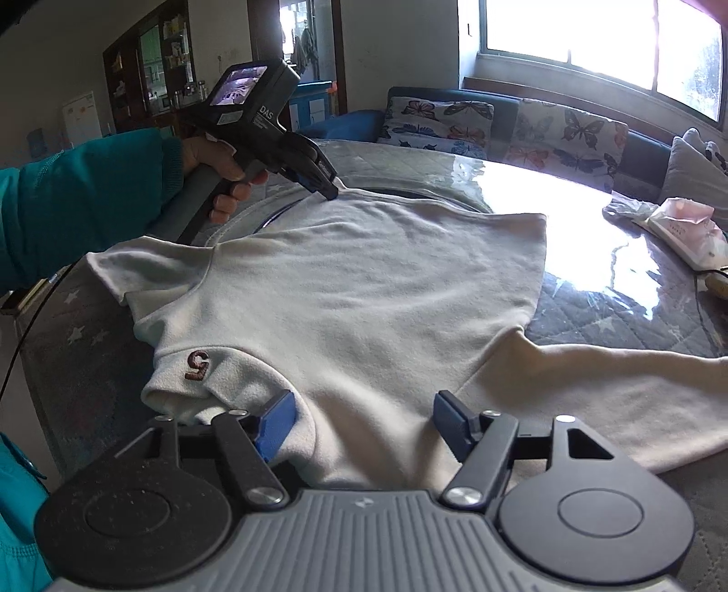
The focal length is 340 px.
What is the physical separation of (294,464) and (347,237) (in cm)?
23.2

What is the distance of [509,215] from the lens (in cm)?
32.9

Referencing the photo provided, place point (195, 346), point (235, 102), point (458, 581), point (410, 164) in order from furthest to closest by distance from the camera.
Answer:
point (410, 164) → point (235, 102) → point (195, 346) → point (458, 581)

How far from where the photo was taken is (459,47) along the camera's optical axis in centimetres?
146.4

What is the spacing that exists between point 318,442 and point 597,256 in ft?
1.076

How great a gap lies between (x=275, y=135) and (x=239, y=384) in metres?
0.211

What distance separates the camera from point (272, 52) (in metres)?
2.070

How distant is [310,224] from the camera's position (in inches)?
13.83

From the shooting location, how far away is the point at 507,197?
40.4cm

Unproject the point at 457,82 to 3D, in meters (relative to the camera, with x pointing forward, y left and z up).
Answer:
(1.605, -0.557, 1.379)

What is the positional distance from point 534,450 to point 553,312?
0.186 meters

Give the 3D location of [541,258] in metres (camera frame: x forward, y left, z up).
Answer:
(0.275, -0.162, 0.051)

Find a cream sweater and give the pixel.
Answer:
[364, 296]

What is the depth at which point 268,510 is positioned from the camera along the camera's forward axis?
51 mm

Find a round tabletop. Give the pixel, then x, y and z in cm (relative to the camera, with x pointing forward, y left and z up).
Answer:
(592,319), at (22.3, -18.0, -0.3)

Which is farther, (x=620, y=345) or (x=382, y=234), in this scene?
(x=382, y=234)

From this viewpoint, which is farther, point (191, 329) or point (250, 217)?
point (250, 217)

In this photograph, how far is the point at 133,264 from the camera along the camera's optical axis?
0.270m

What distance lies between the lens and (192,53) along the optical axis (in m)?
2.153
